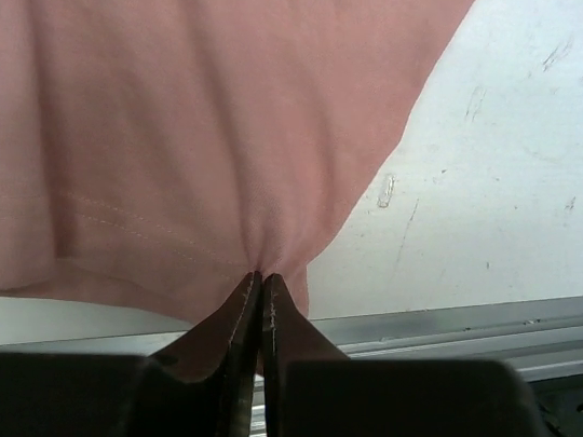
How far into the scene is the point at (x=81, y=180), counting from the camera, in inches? 5.6 inches
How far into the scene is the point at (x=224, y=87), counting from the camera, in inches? 5.5 inches
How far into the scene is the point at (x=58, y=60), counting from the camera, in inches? 5.1 inches
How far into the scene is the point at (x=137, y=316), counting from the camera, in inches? 6.5 inches
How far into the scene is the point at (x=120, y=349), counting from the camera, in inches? 6.7 inches
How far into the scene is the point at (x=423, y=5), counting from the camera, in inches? 5.9 inches
